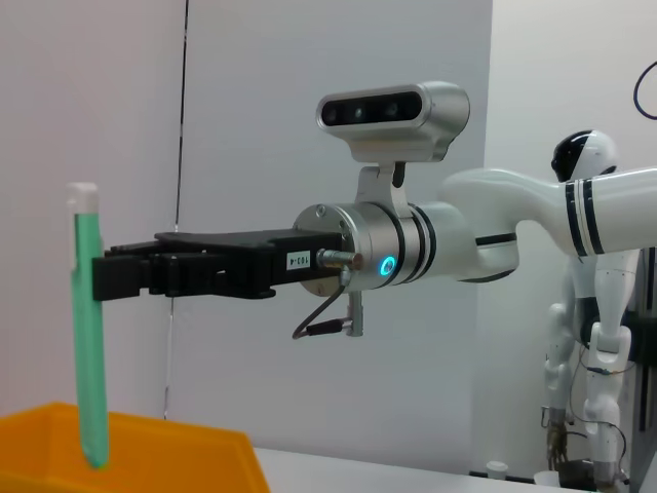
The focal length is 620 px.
- Does the point at 532,426 or the point at 360,62 sit farther from the camera?
- the point at 532,426
- Of the two, the point at 504,43 and the point at 144,77, which is closest to the camera?
- the point at 144,77
- What's the camera depth reading for the point at 240,161 (centimeters)? Roughly is fine.
- approx. 83 cm
- Would the point at 404,51 be more than 50 cm from the camera in this shot?
- yes
- What distance is the point at 395,466 from the camera at (centimeters)? Roughly is fine.
- approx. 75 cm
